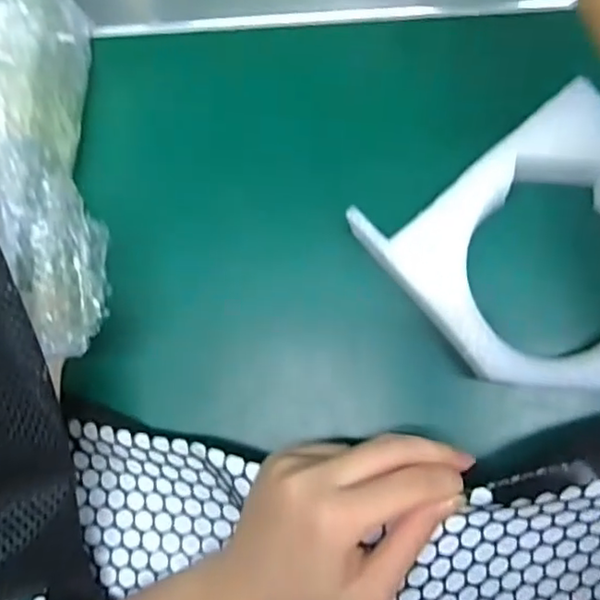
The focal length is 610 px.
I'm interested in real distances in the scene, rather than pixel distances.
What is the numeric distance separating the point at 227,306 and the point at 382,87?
0.158 meters

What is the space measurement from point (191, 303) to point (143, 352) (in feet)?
0.130

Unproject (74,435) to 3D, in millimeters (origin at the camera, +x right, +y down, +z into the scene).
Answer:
(-118, 71, 321)

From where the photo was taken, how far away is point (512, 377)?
0.263m

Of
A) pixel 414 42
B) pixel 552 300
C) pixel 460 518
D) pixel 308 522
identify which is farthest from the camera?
pixel 414 42

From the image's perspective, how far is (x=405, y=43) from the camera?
353 millimetres

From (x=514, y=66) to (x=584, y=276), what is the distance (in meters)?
0.124

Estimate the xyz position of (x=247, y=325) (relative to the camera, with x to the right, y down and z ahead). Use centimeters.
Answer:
(-3.2, 1.6, 37.5)

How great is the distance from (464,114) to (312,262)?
0.409ft

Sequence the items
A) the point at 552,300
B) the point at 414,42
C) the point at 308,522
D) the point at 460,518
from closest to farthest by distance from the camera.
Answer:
1. the point at 308,522
2. the point at 460,518
3. the point at 552,300
4. the point at 414,42

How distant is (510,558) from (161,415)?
20.1cm

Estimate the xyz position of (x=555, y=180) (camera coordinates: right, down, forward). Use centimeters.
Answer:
(12.9, -6.0, 30.3)

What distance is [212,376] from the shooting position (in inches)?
14.43

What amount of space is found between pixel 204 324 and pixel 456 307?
15.9 centimetres

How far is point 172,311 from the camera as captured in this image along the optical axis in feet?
1.176

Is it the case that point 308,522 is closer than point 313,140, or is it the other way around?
point 308,522

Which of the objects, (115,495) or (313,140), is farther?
(313,140)

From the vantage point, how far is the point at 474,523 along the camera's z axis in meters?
0.254

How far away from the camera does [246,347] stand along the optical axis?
375mm

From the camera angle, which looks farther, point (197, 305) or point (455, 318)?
point (197, 305)

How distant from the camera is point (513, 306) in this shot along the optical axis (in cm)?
30.6

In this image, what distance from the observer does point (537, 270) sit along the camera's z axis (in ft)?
1.005

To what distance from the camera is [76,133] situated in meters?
0.348
